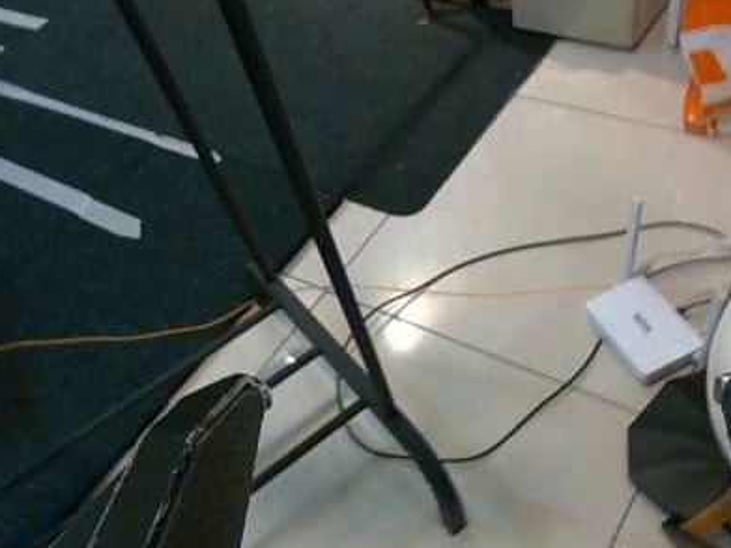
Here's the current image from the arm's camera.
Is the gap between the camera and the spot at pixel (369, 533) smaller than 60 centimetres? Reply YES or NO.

NO

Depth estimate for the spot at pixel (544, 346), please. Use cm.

approximately 101.3 centimetres

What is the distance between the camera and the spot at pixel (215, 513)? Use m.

approximately 0.087 metres

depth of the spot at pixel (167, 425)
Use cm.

approximately 9.2 centimetres

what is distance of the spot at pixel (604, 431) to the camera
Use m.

approximately 0.925 metres

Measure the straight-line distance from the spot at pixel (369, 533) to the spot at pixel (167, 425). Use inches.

approximately 34.1 inches

